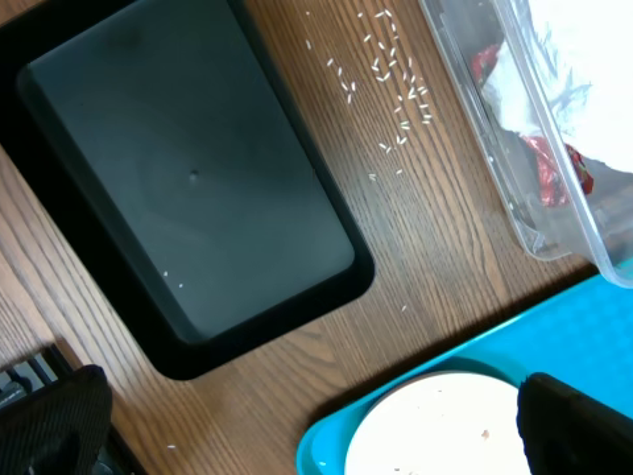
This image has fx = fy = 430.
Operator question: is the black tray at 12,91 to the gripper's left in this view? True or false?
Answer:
True
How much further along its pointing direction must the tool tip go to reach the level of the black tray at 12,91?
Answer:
253 mm
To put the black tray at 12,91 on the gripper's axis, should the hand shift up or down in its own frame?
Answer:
Up
